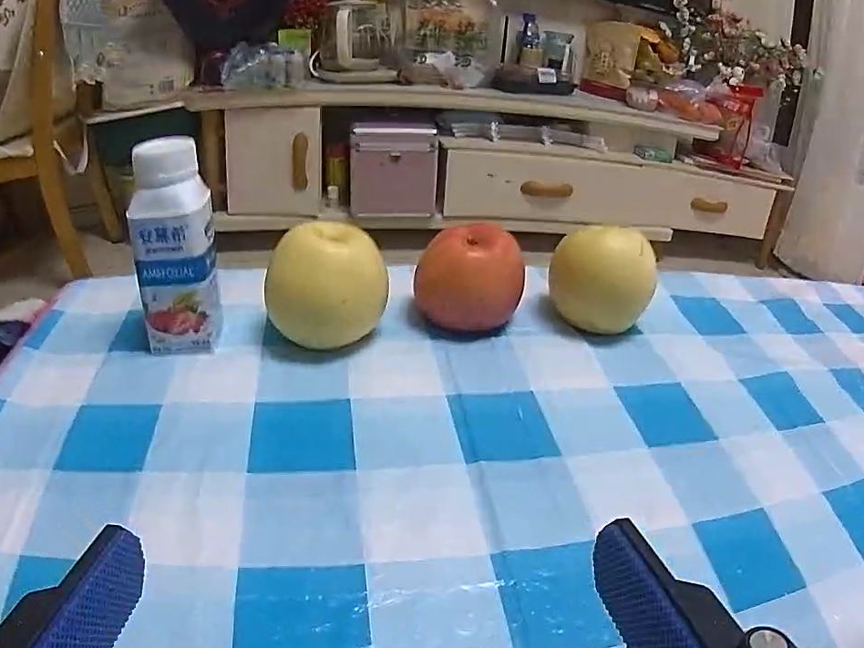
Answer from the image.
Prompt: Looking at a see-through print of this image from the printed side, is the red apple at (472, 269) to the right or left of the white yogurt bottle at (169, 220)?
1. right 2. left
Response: 1

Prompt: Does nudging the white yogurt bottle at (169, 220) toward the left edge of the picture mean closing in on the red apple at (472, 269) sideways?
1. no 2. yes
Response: 1

